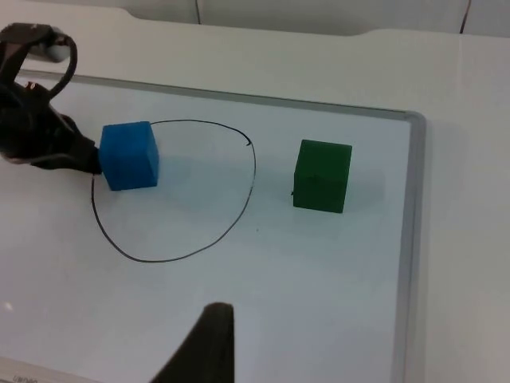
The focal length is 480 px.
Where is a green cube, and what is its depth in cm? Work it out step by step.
Location: (322, 176)
Endpoints: (316, 210), (325, 142)
Size in the image = √((325 - 316)² + (210 - 142)²) = 69 px
Physical size ≈ 6.7 cm
Depth = focal length × physical size / size in the image = 480 × 6.7 / 69 = 46.6 cm
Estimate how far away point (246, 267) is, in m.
0.441
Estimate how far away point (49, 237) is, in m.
0.480
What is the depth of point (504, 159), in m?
0.515
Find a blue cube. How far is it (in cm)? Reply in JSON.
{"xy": [128, 155], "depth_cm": 47.6}
